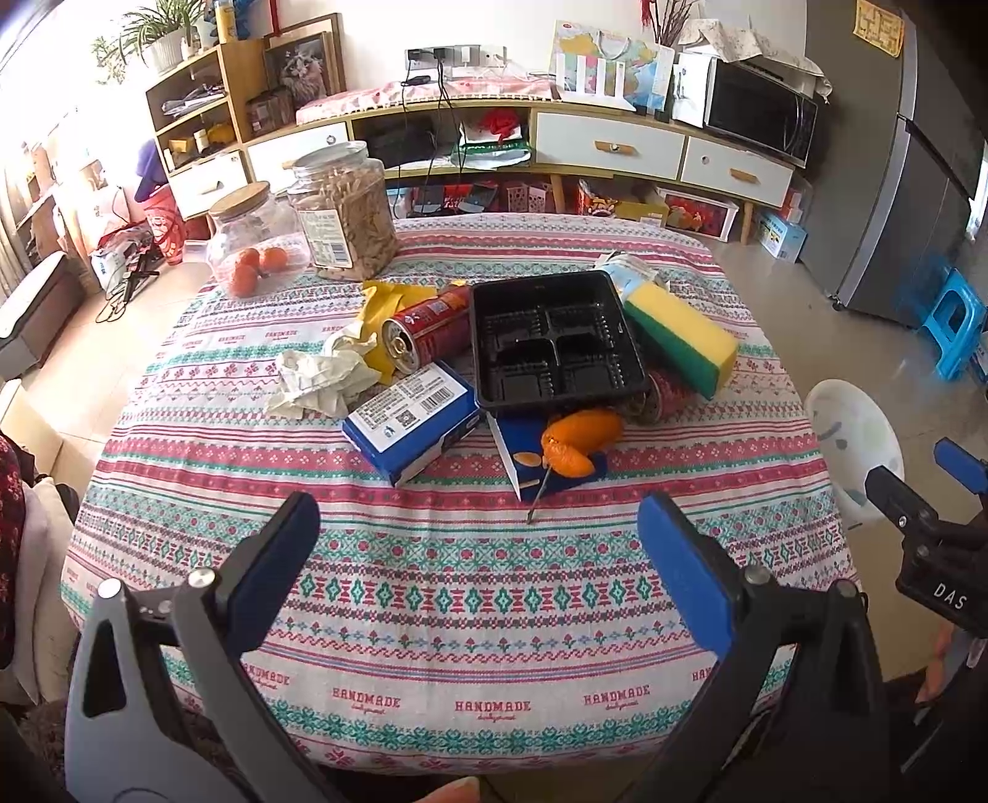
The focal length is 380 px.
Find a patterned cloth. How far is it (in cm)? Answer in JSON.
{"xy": [470, 606], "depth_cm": 19.8}
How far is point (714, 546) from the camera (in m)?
0.076
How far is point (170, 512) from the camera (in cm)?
22.5
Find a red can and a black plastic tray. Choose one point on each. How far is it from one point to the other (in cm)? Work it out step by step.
Red can: pixel (425, 328), depth ≈ 27.7 cm
Black plastic tray: pixel (554, 340), depth ≈ 26.0 cm
Gap in the image plane ≈ 9.3 cm
Depth gap = 27.7 − 26.0 = 1.7 cm
Distance = √(gap in the image plane² + depth gap²) = √(9.3² + 1.7²) = 9.5 cm
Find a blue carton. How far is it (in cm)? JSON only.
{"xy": [412, 420], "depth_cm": 25.5}
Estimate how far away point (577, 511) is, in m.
0.236
